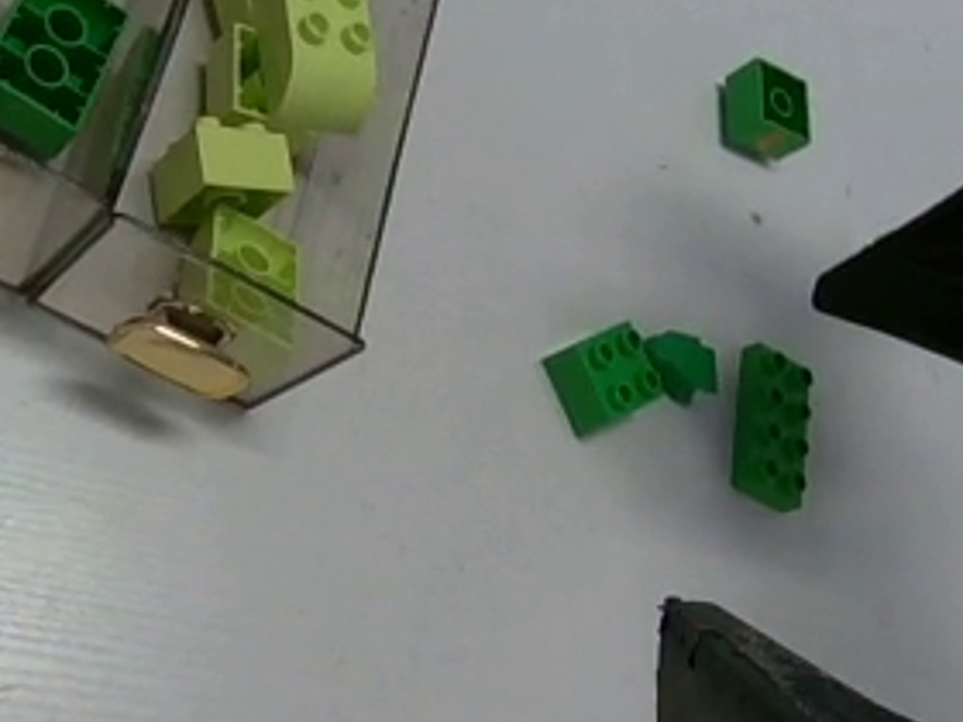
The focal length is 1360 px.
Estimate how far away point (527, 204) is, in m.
0.513
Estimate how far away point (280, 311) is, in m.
0.363
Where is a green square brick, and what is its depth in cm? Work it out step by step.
Location: (607, 379)
Endpoints: (557, 400), (648, 359)
Size in the image = sqrt((648 - 557)^2 + (400 - 359)^2) = 100 px
Real size ≈ 3.8 cm
Depth = focal length * real size / size in the image = 1360 * 3.8 / 100 = 51.7 cm
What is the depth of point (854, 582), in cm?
56.2
